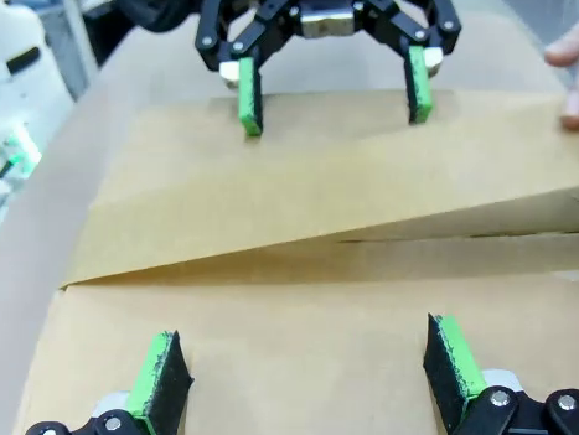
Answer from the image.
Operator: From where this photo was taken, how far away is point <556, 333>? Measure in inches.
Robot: 6.1 inches
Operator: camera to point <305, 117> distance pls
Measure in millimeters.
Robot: 253 millimeters
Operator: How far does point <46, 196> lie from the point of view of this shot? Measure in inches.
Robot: 15.3 inches
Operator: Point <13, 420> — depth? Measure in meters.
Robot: 0.235 meters
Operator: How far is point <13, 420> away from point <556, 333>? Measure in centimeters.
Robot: 31.0 centimeters
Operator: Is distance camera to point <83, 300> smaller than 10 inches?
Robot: yes
